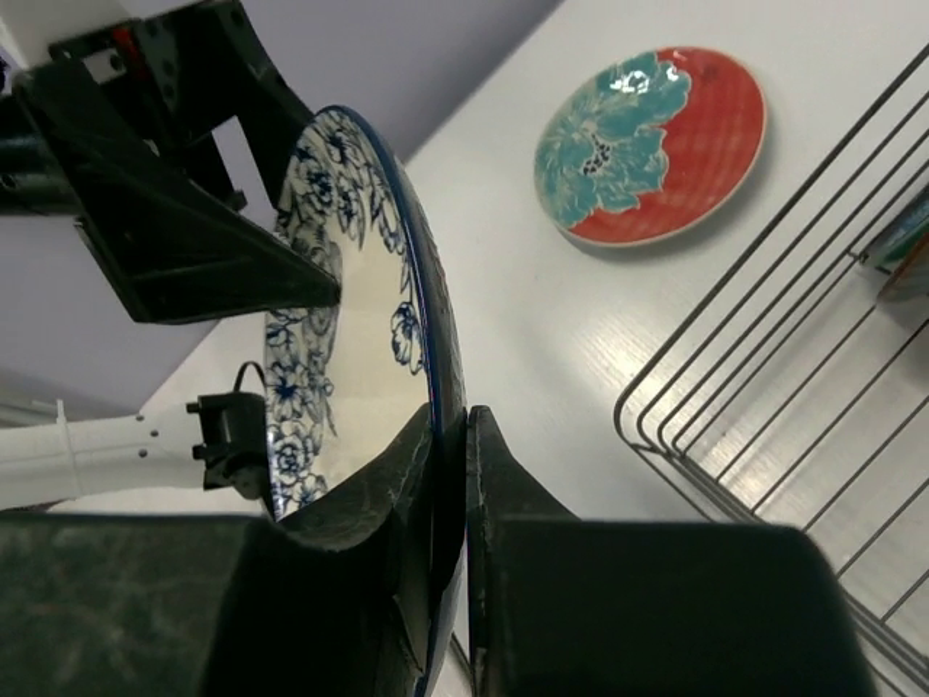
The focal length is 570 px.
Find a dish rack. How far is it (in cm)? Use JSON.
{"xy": [778, 410], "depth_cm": 41.6}
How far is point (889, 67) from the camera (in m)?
0.460
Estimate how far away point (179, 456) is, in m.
0.479
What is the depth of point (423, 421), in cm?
12.6
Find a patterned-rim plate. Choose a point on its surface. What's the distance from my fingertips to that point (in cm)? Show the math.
Where the fingertips would meet: pixel (454, 417), depth ≈ 14.9 cm
Patterned-rim plate: pixel (653, 144), depth ≈ 53.7 cm
Ahead = object depth − fingertip depth = 53.7 − 14.9 = 38.8 cm
Right of the fingertips ≈ 17.3 cm
Down from the fingertips ≈ -20.8 cm
Distance = √(ahead² + right² + down²) = √(38.8² + 17.3² + (-20.8)²) = 47.3 cm
